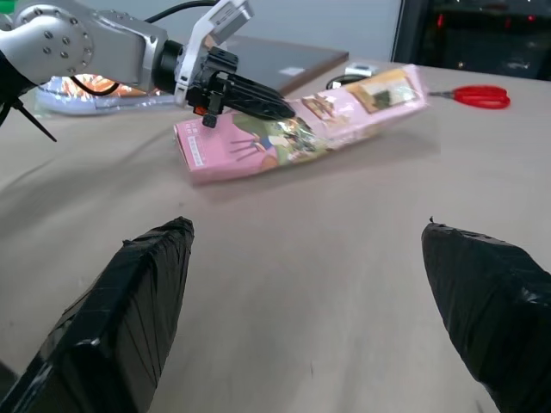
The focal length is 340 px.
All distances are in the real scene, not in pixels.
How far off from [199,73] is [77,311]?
0.999ft

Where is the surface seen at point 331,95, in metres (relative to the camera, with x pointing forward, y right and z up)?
(0.363, 0.064, 0.118)

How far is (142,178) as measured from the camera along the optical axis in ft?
1.19

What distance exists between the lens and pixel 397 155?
0.39m

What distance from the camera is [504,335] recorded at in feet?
0.21

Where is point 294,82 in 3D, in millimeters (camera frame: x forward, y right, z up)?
(561, 36, 206)

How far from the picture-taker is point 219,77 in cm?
32.2

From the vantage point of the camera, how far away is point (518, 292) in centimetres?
6.2

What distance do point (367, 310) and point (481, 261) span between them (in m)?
0.16

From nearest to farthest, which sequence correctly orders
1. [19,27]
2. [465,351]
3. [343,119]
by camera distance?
[465,351] → [19,27] → [343,119]

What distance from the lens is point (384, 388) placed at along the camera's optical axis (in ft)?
0.60

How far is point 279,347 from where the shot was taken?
0.20 metres

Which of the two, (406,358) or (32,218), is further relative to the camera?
(32,218)

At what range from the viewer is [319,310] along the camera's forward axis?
22.4cm

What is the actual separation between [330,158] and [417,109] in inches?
4.13

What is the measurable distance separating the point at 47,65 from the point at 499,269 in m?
0.35

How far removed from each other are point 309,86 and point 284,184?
0.30 meters

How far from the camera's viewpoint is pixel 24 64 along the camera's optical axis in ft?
0.90

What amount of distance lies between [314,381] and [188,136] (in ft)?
0.81

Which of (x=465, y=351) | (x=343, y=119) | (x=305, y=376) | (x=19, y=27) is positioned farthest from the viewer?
(x=343, y=119)

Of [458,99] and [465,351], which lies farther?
[458,99]

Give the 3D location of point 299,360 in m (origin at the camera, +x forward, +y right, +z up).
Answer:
(0.197, 0.016, -0.090)

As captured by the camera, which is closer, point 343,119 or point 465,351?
point 465,351
